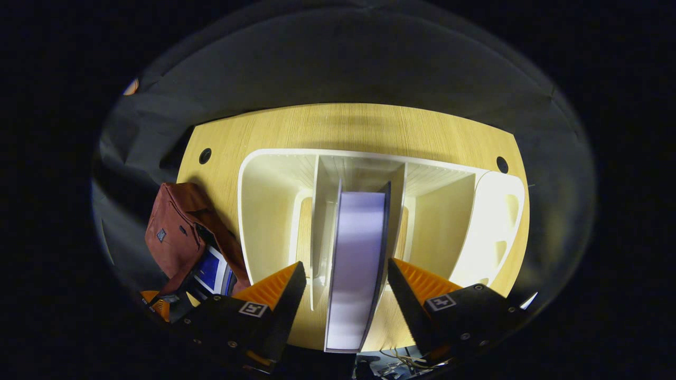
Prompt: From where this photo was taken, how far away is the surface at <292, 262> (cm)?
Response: I'd estimate 30.4 cm.

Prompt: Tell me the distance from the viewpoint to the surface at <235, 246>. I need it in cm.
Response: Depth: 30.0 cm.

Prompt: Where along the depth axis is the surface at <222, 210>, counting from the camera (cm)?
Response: 34.0 cm.

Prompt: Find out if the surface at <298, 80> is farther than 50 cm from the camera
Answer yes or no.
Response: no

